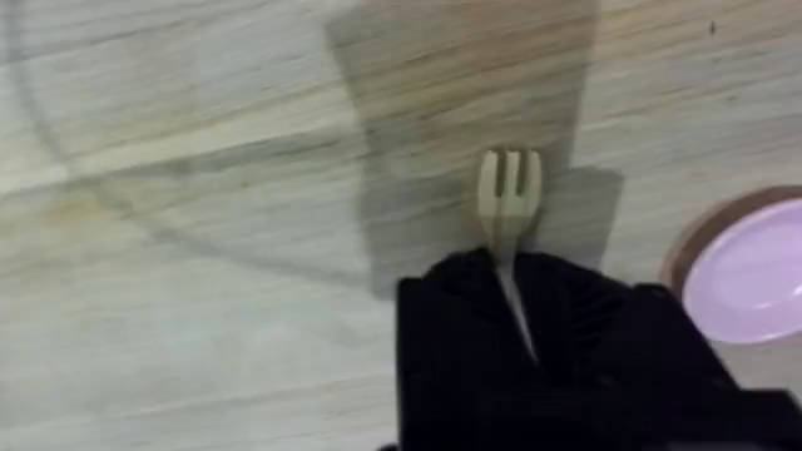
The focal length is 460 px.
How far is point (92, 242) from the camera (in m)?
0.199
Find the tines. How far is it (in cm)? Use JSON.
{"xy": [509, 189], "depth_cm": 18.7}
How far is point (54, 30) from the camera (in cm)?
15.6
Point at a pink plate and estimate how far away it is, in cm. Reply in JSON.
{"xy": [749, 268], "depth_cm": 20.8}
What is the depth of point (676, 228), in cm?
20.2
